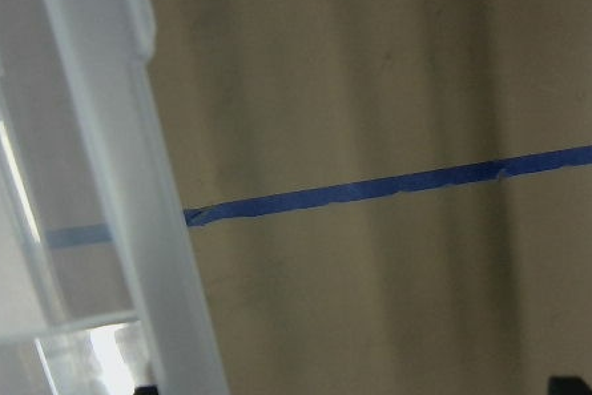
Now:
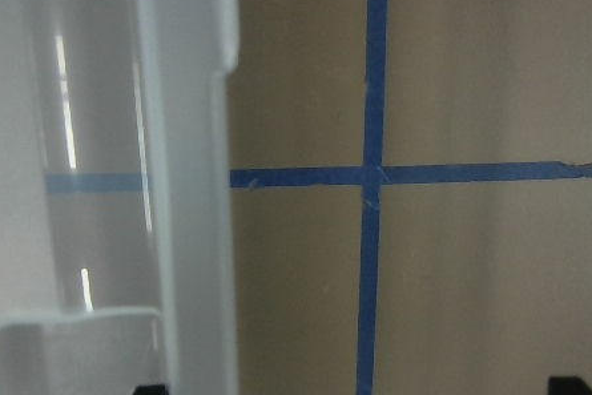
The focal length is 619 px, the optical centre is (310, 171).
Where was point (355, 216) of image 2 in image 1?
out of view
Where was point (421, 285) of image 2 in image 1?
out of view
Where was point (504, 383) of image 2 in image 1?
out of view
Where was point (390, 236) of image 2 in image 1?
out of view
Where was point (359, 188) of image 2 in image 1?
out of view
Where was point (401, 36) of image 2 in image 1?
out of view
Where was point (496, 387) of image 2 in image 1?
out of view
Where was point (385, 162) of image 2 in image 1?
out of view
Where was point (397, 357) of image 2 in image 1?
out of view
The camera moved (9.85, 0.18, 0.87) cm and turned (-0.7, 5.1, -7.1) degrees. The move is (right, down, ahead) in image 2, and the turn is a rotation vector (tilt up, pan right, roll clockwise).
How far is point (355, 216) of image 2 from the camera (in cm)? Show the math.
In image 1: out of view, so can't triangulate
Depth by eye ≈ 33.2 cm
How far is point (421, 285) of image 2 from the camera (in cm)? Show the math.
In image 1: out of view, so can't triangulate
Depth by eye ≈ 34.8 cm
